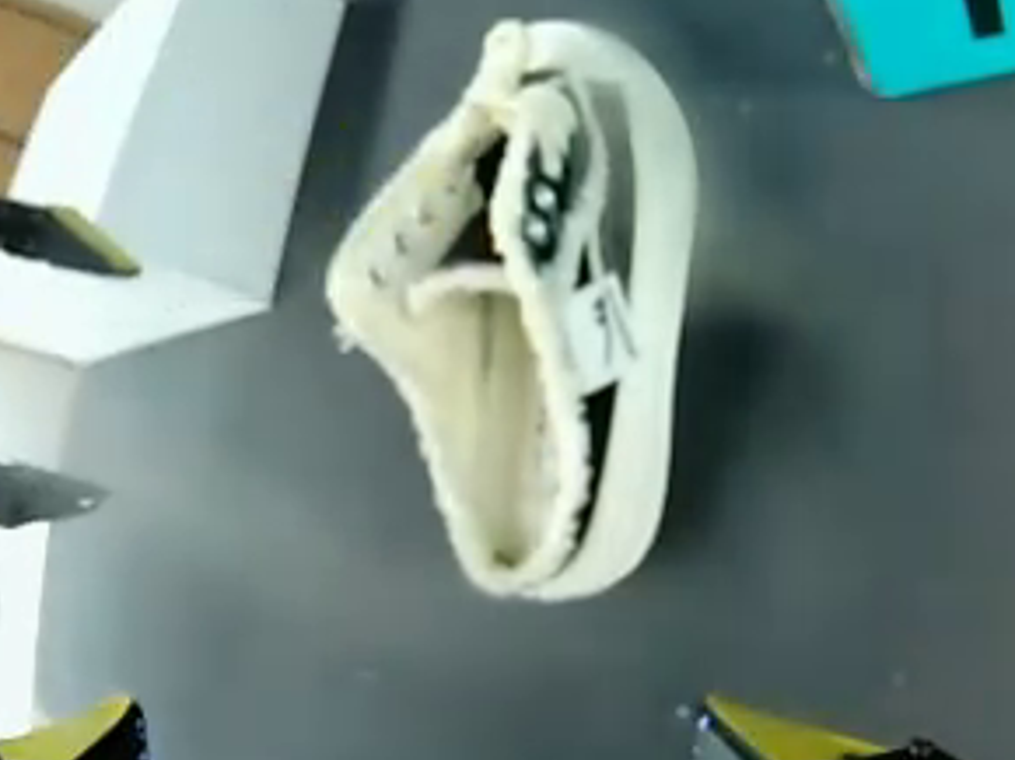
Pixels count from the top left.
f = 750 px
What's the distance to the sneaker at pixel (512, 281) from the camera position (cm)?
Roughly 22.8 cm.
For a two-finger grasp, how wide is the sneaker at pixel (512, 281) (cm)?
Roughly 13.6 cm.
